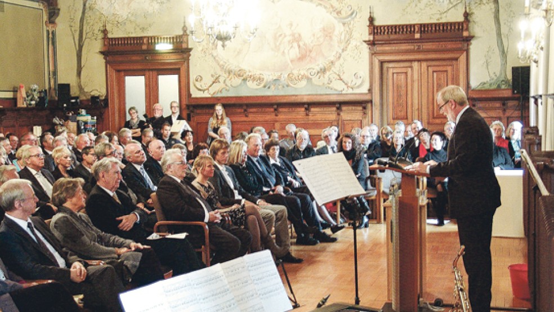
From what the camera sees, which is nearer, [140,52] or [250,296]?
[250,296]

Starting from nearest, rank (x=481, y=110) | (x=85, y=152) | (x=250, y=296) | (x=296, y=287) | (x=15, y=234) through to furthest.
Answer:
(x=250, y=296) → (x=15, y=234) → (x=296, y=287) → (x=85, y=152) → (x=481, y=110)

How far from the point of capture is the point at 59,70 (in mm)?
13914

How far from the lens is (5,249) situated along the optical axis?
13.4 feet

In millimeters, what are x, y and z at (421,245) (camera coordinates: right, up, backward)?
(1065, -660, -5094)

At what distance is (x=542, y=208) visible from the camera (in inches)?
82.7

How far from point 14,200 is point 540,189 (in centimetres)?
296

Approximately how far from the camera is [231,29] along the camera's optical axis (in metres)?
10.7

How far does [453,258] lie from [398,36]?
6.55 metres

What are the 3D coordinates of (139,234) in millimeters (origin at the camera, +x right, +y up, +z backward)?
(-1081, -612, -5441)

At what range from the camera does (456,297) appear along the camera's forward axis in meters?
3.10

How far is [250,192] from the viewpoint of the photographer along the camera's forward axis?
24.7ft

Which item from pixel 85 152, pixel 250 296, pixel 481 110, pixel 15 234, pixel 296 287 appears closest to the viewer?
pixel 250 296

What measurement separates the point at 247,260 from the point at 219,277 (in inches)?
8.7

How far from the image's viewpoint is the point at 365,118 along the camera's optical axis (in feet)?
41.9

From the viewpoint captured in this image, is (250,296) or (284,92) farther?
(284,92)

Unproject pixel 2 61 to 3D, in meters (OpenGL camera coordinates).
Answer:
(-5.10, 1.75, -12.87)

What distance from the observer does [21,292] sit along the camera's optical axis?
3289 millimetres

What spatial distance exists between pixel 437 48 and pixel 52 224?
9204mm

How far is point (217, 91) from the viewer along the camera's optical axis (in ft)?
43.6

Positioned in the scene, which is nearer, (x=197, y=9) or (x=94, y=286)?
(x=94, y=286)

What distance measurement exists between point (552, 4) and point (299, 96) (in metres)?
7.71

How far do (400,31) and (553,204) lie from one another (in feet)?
35.2
